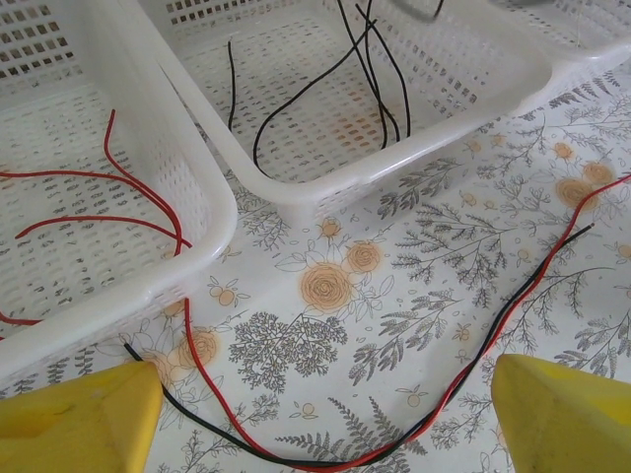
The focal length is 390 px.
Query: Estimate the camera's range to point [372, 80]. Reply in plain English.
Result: The z-distance from the camera to point [372, 80] is 42.4 centimetres.
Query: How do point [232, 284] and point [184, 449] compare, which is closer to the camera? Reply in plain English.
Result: Measured from the camera, the closer of point [232, 284] and point [184, 449] is point [184, 449].
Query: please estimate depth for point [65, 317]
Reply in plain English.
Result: Looking through the camera, point [65, 317] is about 17.7 centimetres away.
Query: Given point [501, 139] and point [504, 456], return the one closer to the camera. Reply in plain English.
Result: Between point [501, 139] and point [504, 456], the one more in the foreground is point [504, 456].
